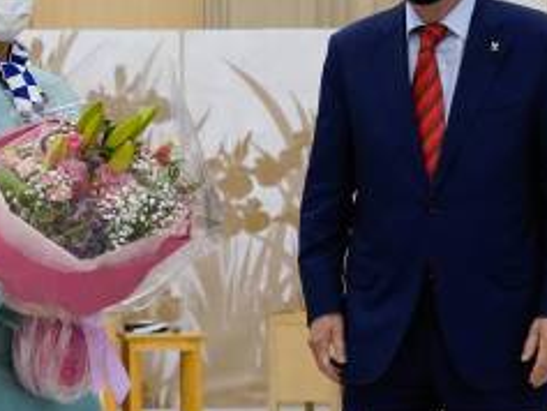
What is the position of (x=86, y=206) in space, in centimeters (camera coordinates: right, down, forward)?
(-32, 0, 377)

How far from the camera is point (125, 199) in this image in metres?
3.78

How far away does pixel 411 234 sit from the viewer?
13.4 feet

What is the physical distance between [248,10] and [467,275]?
13.1 m

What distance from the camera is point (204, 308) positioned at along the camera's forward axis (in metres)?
15.1

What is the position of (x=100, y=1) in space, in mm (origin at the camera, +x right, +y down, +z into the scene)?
(-1346, -1585, 17314)

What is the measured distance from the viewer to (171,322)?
1513 cm

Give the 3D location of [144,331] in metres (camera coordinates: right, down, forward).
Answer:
(-0.83, 0.81, 14.18)

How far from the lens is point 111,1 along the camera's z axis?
56.9 feet

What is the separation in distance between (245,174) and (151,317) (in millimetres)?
1226

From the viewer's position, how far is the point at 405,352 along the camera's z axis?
161 inches

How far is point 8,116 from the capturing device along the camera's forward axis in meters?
3.97

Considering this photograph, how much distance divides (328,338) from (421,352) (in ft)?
0.61

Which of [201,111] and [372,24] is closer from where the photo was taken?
[372,24]

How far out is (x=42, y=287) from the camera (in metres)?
3.78

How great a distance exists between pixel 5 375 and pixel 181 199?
19.0 inches

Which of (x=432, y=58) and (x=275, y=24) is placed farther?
(x=275, y=24)

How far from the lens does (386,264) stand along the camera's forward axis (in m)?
4.10

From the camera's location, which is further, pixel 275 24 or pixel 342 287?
pixel 275 24

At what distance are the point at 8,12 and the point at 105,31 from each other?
36.2ft

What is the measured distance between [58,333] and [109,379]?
128mm
